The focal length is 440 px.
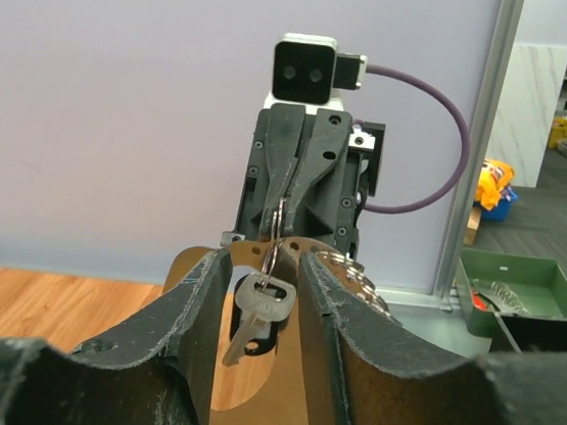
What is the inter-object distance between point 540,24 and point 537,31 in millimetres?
53

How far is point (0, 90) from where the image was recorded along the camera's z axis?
2.591 feet

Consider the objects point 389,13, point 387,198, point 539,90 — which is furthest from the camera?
point 539,90

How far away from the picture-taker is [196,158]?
819mm

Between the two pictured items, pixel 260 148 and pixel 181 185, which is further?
pixel 181 185

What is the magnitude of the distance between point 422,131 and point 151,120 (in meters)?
0.481

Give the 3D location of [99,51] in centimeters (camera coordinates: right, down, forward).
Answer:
(-32.1, -28.0, 74.9)

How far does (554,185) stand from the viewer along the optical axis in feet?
12.810

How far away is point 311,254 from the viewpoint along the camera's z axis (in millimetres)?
138

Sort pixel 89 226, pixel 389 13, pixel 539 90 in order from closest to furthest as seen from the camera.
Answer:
pixel 389 13 → pixel 89 226 → pixel 539 90

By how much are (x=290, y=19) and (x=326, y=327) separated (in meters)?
0.705

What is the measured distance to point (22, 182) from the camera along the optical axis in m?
0.866

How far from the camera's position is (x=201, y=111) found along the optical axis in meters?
0.781

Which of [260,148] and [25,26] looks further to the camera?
[25,26]

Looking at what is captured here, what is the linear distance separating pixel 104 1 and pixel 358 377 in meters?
0.816

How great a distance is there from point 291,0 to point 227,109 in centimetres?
20.7

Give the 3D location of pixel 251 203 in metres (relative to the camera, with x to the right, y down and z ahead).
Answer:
(-0.021, -0.006, 0.285)

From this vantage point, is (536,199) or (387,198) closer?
(387,198)

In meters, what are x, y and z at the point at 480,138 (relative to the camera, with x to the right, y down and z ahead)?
(0.329, -0.124, 0.752)

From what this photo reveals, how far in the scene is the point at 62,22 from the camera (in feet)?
2.402

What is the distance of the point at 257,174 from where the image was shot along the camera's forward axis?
0.907ft

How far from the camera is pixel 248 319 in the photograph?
175mm

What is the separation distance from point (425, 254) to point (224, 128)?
17.79 inches
